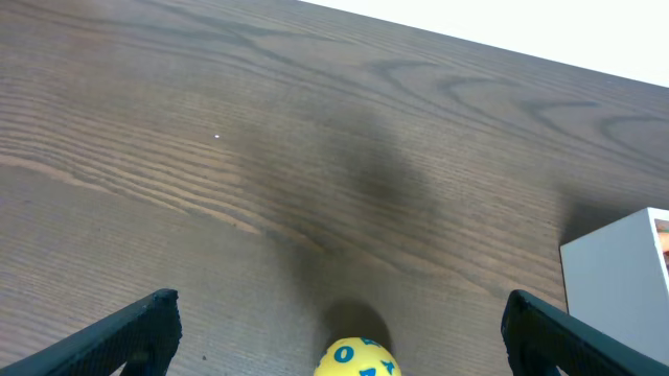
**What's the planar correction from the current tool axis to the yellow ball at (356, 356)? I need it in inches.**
Right: 0.5 in, down: 5.3 in

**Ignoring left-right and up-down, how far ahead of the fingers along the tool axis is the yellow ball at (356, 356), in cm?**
8.9 cm

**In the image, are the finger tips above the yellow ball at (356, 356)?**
Yes

